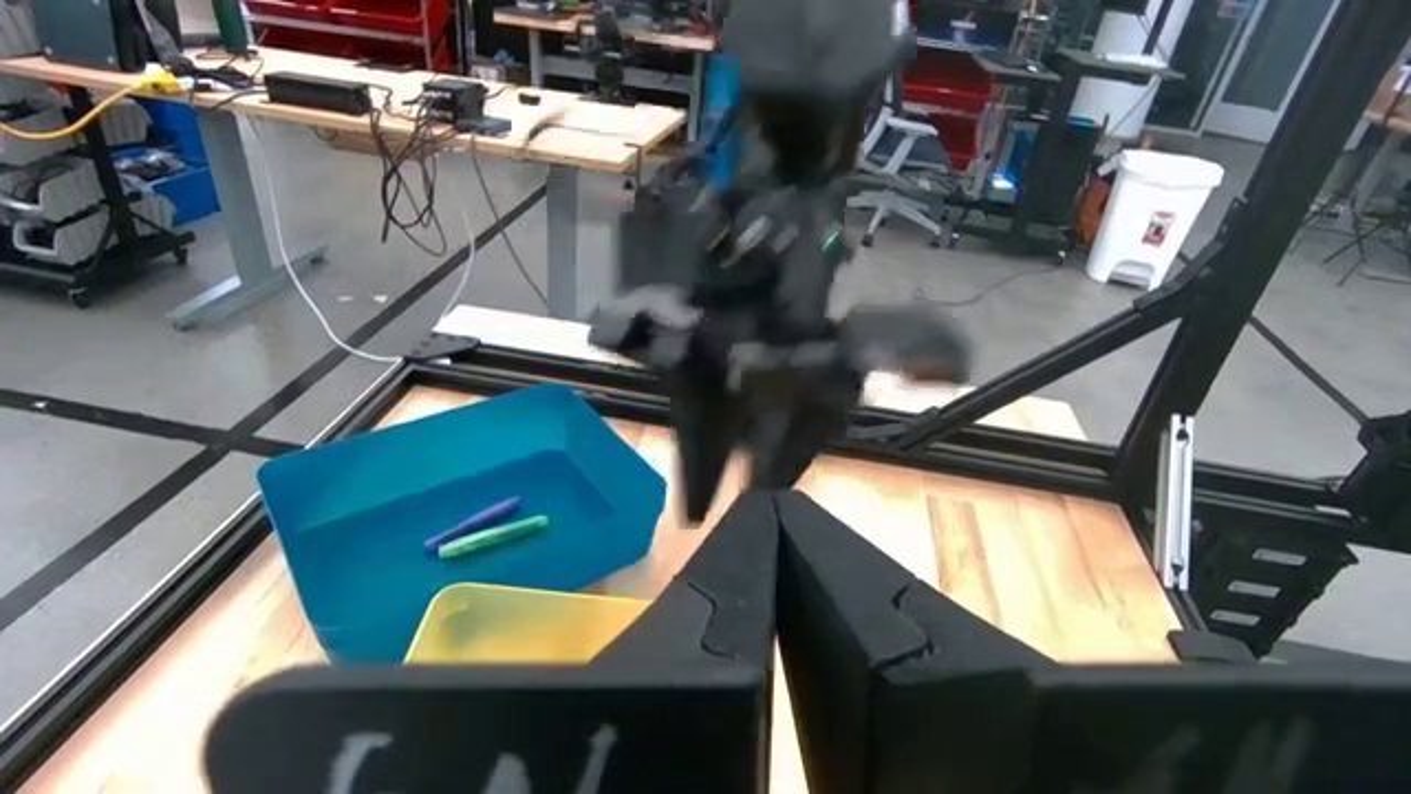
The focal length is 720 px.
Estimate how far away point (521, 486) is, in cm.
63.1
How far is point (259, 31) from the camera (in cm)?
463.8
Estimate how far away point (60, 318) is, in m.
2.440
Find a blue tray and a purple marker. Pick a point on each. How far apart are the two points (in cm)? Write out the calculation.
Blue tray: pixel (364, 495), depth ~ 58.4 cm
Purple marker: pixel (497, 510), depth ~ 58.7 cm
Offset across the image ~ 11.0 cm
Depth offset = 58.7 - 58.4 = 0.3 cm
Straight-line distance = sqrt(offset across the image**2 + depth offset**2) = sqrt(11.0**2 + 0.3**2) = 11.0 cm
